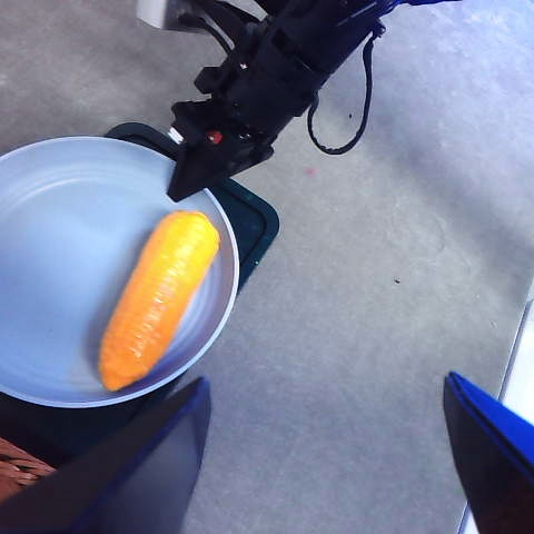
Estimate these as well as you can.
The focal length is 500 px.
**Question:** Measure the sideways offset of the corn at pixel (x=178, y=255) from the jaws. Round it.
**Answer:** 11 cm to the left

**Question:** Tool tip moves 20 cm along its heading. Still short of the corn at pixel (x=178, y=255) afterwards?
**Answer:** yes

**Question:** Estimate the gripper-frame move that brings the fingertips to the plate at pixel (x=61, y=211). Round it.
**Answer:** 21 cm to the left, 3 cm down, 28 cm forward

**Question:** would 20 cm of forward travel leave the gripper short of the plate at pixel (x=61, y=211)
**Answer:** yes

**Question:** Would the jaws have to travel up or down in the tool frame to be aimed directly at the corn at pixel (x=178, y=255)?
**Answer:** down

